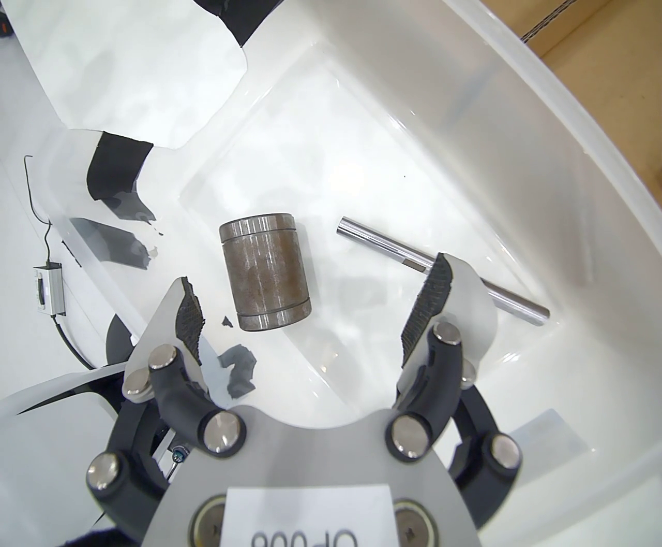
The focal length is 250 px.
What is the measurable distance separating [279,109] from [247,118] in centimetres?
2.8

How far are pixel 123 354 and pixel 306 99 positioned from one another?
90.8cm

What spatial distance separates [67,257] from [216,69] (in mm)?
1569

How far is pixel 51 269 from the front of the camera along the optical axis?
1166 millimetres

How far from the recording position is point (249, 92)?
0.646 feet

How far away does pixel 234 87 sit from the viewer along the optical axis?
0.649 ft

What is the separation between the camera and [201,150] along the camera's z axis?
214 mm

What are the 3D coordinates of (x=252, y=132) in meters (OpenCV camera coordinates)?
(-0.059, -0.113, 0.203)

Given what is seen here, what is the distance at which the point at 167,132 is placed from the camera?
0.213m

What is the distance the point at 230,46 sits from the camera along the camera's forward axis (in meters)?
0.191

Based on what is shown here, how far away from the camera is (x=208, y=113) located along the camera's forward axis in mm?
206

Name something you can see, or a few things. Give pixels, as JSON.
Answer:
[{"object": "metal cylinder", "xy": [265, 269]}, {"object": "white bin", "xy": [569, 155]}, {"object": "steel rod", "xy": [377, 246]}]

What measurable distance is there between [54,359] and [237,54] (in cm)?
193.2

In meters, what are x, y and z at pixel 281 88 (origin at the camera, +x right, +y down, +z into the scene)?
(-0.033, -0.144, 0.193)

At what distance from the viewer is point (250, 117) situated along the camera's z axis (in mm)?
201
